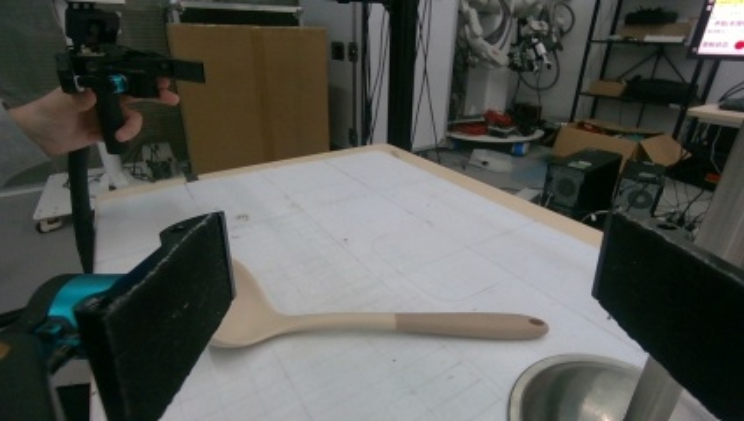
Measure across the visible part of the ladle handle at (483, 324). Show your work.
True span: about 12.7 cm
Edges: (395, 319), (547, 329)
Span in pixels = sqrt((547 - 395)^2 + (329 - 319)^2) = 152 px
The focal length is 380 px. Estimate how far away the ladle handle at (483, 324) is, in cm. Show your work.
Depth = focal length * true span / span in pixels = 380 * 12.7 / 152 = 31.8 cm
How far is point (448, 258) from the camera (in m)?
0.432
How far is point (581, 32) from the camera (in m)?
3.088
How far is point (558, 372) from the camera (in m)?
0.284
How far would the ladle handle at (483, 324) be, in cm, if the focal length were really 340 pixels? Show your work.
Depth = focal length * true span / span in pixels = 340 * 12.7 / 152 = 28.4 cm
